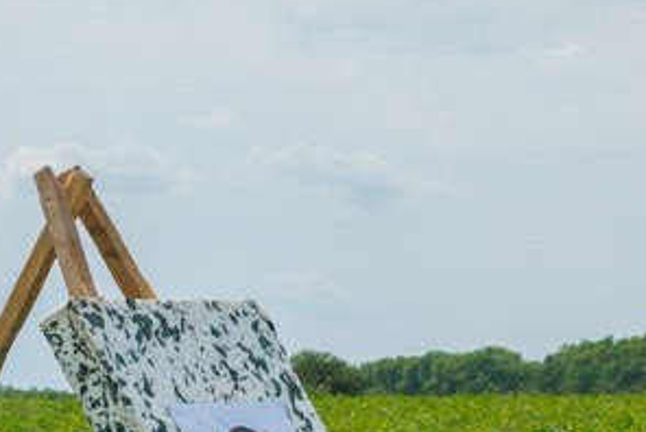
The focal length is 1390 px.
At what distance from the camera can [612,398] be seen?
75.2 feet

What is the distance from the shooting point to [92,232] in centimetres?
740

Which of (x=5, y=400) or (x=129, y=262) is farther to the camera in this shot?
(x=5, y=400)

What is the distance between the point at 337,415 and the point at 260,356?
1177 centimetres

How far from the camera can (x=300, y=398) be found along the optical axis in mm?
7673

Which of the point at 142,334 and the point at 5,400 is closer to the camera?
the point at 142,334

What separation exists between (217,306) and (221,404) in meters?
0.68

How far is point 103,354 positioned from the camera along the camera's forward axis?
6.16 m

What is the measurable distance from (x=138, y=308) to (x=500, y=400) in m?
16.2

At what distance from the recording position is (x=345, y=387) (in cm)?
2753

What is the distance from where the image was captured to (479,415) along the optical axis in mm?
18940

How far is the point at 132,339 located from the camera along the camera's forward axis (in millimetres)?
6514

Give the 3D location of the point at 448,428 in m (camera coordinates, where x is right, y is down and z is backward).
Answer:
(1.56, 2.65, -17.13)

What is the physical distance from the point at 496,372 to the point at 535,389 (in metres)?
6.52

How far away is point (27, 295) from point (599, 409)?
13.9 m

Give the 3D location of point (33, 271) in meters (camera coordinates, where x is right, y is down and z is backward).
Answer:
(-1.52, 0.29, -7.26)

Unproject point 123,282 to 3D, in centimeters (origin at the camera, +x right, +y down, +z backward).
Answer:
(-108, 36, -746)

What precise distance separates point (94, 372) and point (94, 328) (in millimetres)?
214

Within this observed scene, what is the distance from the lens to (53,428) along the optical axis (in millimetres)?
17305

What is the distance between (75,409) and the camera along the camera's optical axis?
802 inches
